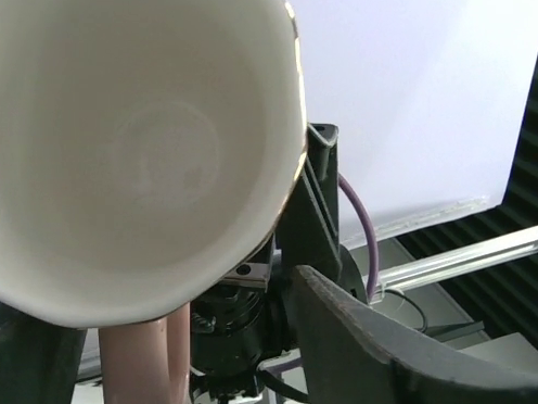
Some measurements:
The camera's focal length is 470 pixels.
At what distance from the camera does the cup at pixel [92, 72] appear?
4.9 inches.
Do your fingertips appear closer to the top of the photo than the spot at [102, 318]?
Yes.
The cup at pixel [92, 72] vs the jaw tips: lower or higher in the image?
Higher.
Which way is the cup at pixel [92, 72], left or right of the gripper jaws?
Left.
